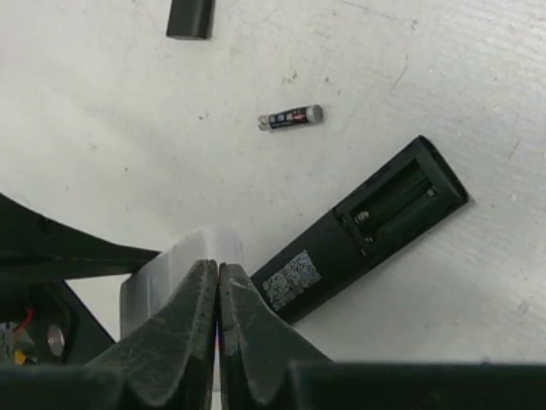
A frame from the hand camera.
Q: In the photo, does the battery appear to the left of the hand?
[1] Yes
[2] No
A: [2] No
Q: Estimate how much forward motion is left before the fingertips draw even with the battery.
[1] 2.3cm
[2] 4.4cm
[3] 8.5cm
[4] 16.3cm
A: [4] 16.3cm
